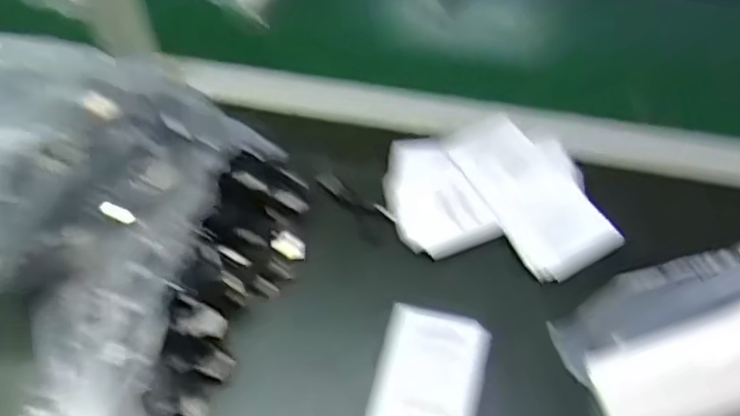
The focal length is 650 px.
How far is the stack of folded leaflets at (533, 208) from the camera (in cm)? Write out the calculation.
Edge pixels: (480, 120), (584, 268)
Real size ~ 13.1 cm
Size in pixels = sqrt((584 - 480)**2 + (268 - 120)**2) = 181 px
Depth = focal length * real size / size in pixels = 650 * 13.1 / 181 = 47.0 cm
